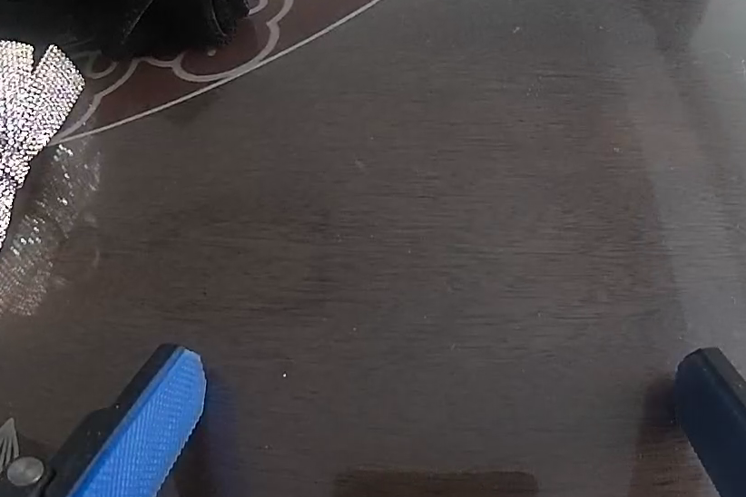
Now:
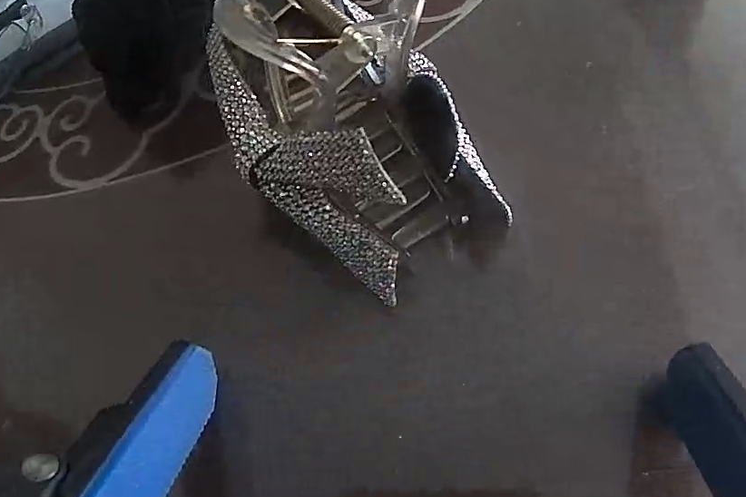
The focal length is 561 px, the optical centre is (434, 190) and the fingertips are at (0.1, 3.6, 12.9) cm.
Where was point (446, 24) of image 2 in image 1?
out of view
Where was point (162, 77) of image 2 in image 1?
[114, 45]
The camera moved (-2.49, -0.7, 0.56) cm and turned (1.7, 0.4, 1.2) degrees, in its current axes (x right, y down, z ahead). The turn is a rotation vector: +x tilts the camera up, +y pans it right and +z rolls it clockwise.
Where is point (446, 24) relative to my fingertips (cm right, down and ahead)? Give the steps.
Same point in image 1: out of view, so can't triangulate
Estimated depth ≈ 18.3 cm
Right of the camera ≈ 0.4 cm
Down from the camera ≈ -5.6 cm
From the fingertips = (right, down, depth) - fingertips = (0.4, -5.6, 18.3) - (0.1, 3.6, 12.9) = (0.3, -9.2, 5.4) cm
Would closing now pinch that exact spot? no
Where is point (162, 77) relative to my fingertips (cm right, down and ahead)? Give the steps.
Same point in image 1: (114, 45)
Lens distortion: too large to triangulate
Estimated depth ≈ 15.2 cm
Right of the camera ≈ -8.2 cm
Down from the camera ≈ -3.4 cm
From the fingertips = (right, down, depth) - fingertips = (-8.2, -3.4, 15.2) - (0.1, 3.6, 12.9) = (-8.3, -7.0, 2.3) cm
Would closing now pinch that exact spot? no
